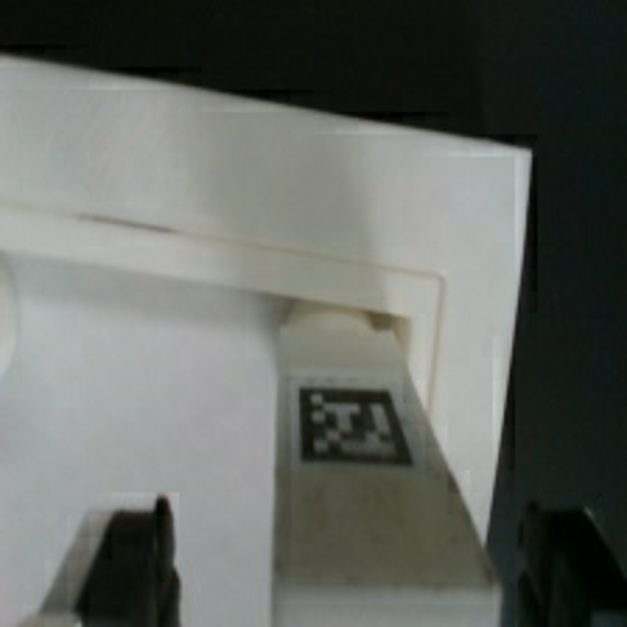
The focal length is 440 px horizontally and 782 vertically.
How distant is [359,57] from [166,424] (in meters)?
0.091

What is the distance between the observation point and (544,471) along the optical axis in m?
0.158

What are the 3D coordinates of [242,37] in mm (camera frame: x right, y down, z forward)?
(-23, -45, 131)

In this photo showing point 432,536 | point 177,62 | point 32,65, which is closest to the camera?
point 432,536

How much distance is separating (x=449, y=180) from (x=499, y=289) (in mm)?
22

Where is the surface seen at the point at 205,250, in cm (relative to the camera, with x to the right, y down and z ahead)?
(-2.9, -0.8, 11.3)

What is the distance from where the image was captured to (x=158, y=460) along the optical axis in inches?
5.82

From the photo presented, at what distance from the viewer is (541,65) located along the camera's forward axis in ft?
0.452

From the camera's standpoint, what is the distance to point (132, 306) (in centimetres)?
14.0

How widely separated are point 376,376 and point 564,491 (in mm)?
99

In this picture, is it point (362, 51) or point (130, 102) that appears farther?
point (362, 51)

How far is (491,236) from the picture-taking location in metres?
0.118

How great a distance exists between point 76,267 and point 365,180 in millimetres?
90

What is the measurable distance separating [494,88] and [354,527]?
0.103 m

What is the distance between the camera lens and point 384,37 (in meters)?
0.134

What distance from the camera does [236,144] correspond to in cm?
11.0

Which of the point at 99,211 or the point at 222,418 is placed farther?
the point at 222,418

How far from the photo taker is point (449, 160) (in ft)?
0.375

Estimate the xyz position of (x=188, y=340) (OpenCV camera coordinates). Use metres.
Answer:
(-0.042, 0.006, 0.142)

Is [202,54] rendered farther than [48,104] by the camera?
Yes

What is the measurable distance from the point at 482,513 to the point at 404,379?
4.5 cm

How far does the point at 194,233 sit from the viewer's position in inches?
4.44

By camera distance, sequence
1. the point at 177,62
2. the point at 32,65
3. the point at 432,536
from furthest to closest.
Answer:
the point at 177,62, the point at 32,65, the point at 432,536
